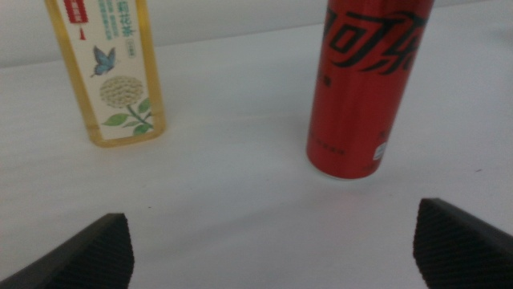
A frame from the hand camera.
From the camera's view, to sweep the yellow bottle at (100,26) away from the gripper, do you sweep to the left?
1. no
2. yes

2.

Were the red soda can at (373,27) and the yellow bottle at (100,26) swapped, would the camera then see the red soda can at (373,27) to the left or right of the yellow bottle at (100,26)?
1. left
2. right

1.

